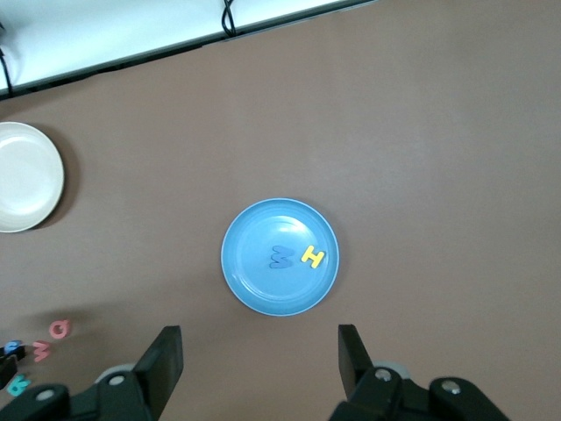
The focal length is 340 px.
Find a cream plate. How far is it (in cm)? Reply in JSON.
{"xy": [31, 171], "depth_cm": 61.7}
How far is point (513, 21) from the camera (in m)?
0.572
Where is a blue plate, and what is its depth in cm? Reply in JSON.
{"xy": [279, 246], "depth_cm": 58.5}
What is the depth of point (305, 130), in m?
0.594
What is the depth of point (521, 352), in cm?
56.5
